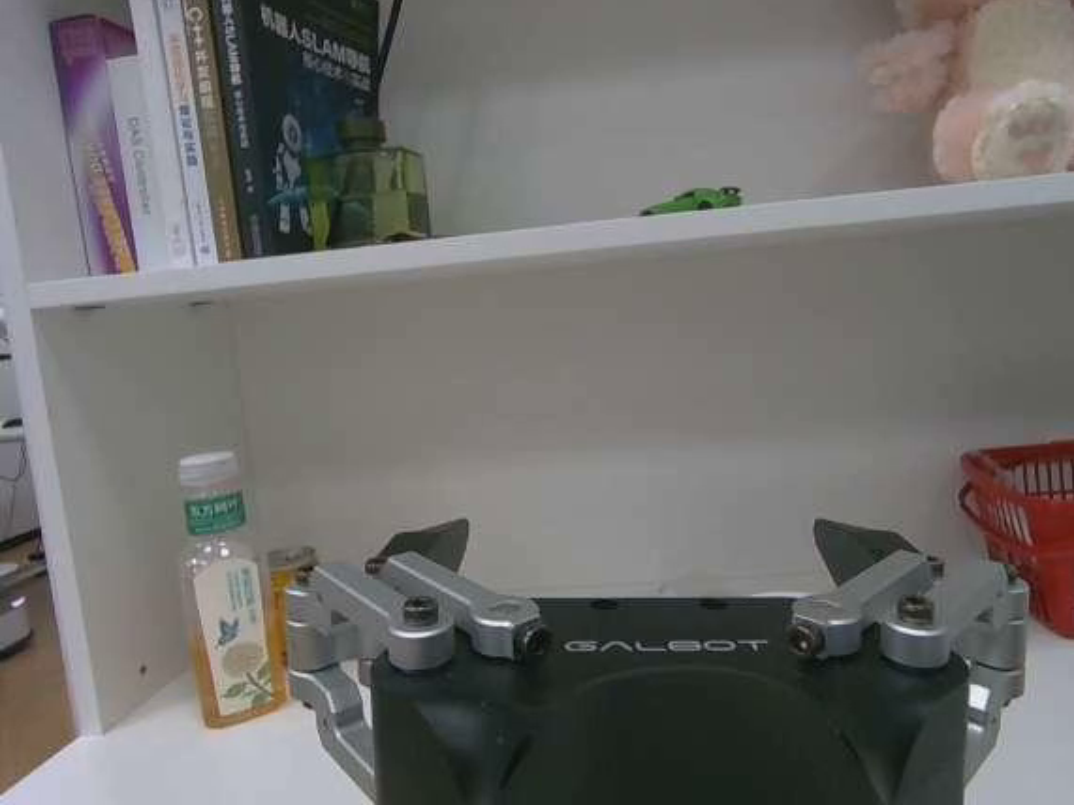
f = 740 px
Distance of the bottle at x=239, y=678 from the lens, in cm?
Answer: 55.7 cm.
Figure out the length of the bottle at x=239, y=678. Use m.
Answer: 0.204 m.
